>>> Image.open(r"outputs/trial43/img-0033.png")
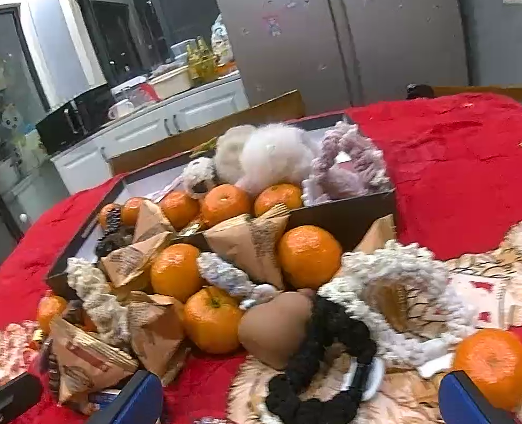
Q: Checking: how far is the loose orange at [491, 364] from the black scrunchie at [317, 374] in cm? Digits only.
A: 8.5
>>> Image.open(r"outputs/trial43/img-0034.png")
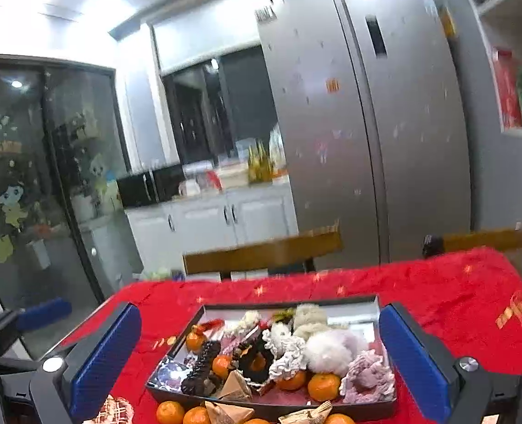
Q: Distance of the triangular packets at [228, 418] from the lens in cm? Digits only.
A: 23.7
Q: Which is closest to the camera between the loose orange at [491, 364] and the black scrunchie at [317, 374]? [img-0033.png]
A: loose orange
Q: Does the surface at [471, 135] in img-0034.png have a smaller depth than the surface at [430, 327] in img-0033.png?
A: No.
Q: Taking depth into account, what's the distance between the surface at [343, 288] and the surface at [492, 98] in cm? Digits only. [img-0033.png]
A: 51.0
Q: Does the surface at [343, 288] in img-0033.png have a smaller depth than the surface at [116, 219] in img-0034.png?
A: Yes.
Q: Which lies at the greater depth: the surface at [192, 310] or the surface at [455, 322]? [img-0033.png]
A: surface at [192, 310]
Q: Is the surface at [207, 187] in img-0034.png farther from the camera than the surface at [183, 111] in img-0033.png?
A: Yes.
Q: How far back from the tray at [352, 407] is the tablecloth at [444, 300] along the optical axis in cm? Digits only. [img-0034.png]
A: 16.2
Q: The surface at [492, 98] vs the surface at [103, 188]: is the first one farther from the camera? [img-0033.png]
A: No.
